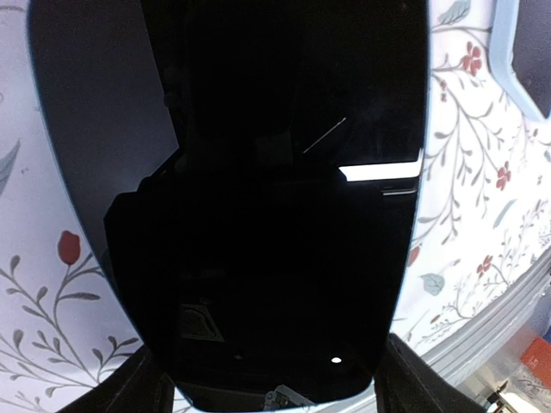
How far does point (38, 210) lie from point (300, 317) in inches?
3.22

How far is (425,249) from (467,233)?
3.4 cm

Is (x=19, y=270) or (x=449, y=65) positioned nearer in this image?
(x=19, y=270)

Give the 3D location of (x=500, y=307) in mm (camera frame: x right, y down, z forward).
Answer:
(213, 98, 206)

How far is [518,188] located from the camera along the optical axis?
0.466ft

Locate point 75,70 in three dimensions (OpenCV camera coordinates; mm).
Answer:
(-46, -31, 53)

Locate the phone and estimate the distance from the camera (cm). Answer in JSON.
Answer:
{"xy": [258, 215], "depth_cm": 6.9}

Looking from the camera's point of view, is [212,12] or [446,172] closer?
[212,12]

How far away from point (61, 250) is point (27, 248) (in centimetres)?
1.2

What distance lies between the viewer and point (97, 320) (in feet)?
0.270

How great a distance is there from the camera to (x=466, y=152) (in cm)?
11.1

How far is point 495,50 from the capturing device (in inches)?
3.59

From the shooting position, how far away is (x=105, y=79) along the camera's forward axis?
0.056m

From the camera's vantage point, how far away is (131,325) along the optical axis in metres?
0.087

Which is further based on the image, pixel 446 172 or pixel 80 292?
pixel 446 172

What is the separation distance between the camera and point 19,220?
6.3 cm

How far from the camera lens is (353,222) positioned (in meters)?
0.073

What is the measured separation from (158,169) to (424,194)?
0.099 meters
